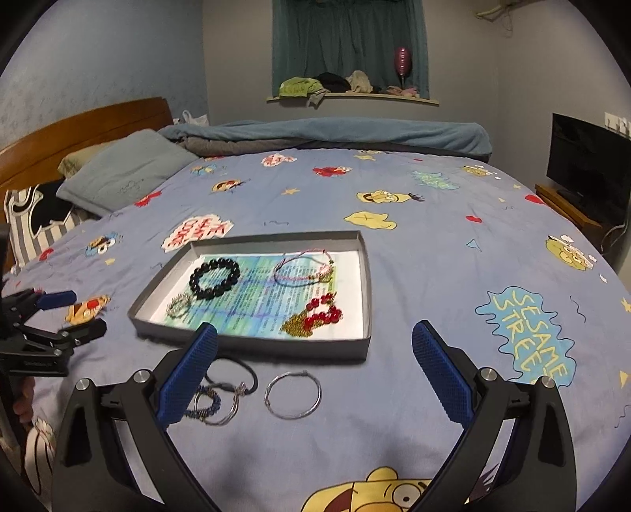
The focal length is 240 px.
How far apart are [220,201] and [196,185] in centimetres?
23.5

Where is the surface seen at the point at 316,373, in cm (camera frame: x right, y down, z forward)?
(0.4, 10.5, 20.4)

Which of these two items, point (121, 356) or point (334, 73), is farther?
point (334, 73)

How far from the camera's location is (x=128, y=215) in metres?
0.59

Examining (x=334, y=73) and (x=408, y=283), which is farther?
(x=334, y=73)

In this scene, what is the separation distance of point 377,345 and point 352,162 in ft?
2.55

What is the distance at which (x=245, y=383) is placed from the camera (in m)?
0.20

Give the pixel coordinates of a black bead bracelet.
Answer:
(215,279)

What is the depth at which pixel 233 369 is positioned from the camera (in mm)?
212

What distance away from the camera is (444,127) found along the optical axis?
92.9 cm

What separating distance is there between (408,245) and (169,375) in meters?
0.36

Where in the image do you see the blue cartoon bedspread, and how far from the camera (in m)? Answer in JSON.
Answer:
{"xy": [434, 244], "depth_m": 0.361}

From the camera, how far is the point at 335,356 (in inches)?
8.16

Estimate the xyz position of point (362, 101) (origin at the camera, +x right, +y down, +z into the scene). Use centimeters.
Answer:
(45.8, -142.6, 183.8)

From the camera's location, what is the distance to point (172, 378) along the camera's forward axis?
0.06 m

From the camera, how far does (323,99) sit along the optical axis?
6.159 feet

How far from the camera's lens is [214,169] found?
2.953 ft

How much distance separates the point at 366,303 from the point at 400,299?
0.05 m

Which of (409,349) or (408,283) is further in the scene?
(408,283)
